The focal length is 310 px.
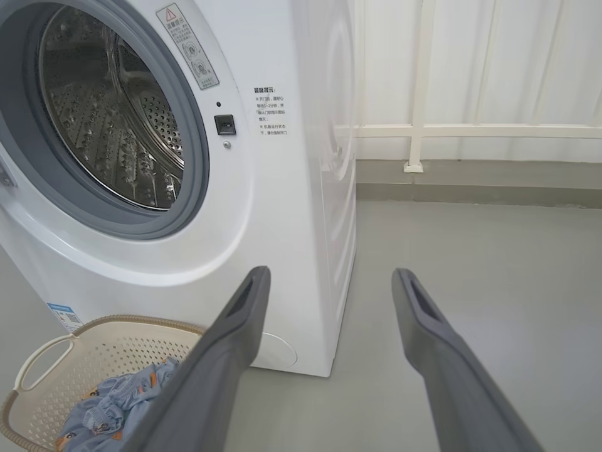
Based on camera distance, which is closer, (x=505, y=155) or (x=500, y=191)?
(x=500, y=191)

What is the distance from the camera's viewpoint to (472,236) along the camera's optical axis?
0.86 meters

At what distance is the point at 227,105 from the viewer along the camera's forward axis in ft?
1.07

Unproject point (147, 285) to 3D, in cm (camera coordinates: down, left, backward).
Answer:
(9.3, 24.0, -50.2)

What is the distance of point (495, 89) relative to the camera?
3.175ft

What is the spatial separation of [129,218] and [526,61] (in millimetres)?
1156

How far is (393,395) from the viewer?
509 mm

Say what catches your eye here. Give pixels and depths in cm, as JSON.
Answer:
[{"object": "light blue bear-print clothes", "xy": [108, 402], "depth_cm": 45.6}, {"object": "white washing machine", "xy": [272, 206], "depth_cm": 35.9}, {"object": "cream basket", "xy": [77, 357], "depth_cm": 53.5}, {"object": "white railed wall", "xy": [516, 131], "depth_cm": 97.6}]

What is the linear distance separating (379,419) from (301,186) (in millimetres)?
395

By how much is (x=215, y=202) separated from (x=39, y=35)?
0.31 m

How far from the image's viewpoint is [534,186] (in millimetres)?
941

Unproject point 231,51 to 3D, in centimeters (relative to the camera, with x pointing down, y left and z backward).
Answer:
(-15.6, 6.3, -28.1)

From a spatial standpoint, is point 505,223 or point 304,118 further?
point 505,223

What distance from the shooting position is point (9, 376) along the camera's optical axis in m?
0.63

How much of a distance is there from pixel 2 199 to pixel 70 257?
130 mm

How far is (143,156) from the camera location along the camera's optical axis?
1.903 ft

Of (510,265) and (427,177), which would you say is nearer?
(510,265)

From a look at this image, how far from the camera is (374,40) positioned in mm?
984
